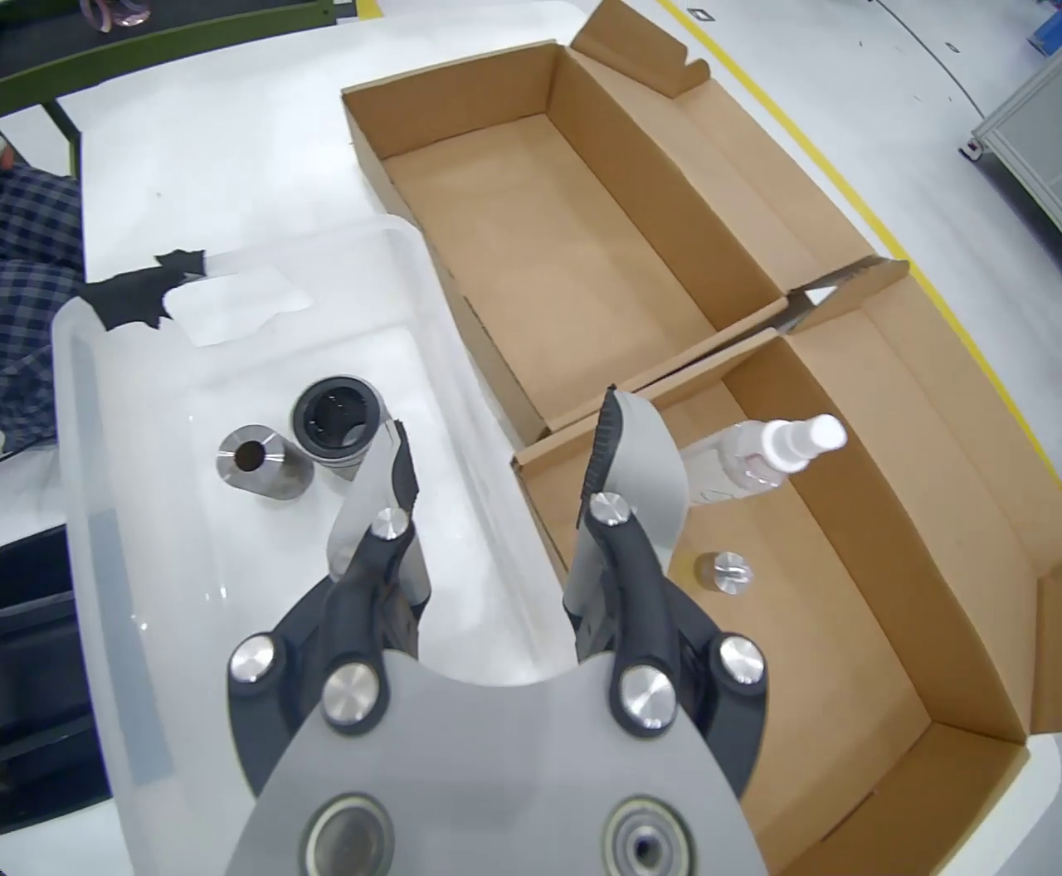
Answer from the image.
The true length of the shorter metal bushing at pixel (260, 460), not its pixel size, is 5.7 cm.
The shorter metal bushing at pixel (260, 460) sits 23.7 cm from the camera.
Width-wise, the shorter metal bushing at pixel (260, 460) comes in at 3.7 cm.
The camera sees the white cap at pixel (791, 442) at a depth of 17.8 cm.
